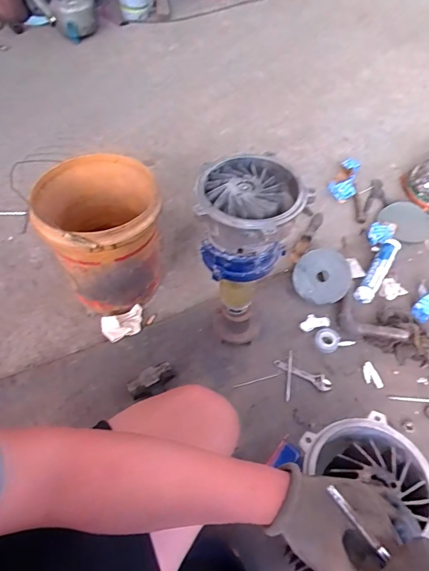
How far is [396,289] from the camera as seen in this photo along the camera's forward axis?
1.23m

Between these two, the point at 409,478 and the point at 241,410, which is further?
the point at 241,410

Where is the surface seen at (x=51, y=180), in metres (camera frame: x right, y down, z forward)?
(-0.423, -0.272, 1.088)

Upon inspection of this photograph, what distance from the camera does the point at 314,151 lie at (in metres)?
1.65

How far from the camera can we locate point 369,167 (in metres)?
1.62

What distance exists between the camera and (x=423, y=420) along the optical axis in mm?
1005

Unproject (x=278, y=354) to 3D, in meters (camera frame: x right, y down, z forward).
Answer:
(0.170, 0.181, 1.108)

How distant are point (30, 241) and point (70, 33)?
67.22 inches

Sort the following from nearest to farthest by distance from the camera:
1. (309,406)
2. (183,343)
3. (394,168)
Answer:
(309,406) → (183,343) → (394,168)

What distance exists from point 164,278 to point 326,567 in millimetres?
980

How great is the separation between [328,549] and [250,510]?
0.265ft

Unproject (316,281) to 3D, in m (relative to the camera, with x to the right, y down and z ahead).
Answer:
(0.293, -0.012, 1.211)

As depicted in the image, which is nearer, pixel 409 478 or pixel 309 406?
pixel 409 478

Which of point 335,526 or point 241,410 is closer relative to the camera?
point 335,526

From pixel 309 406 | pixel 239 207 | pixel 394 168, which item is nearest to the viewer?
pixel 239 207

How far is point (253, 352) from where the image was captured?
111.2cm

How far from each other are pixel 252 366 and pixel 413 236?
720 mm

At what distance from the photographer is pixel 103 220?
4.310ft

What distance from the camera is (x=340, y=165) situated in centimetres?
157.9

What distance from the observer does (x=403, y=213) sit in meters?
1.42

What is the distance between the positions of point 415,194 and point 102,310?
1126 millimetres

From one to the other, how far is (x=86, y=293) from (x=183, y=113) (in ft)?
3.01

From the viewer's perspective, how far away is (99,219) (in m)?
1.30
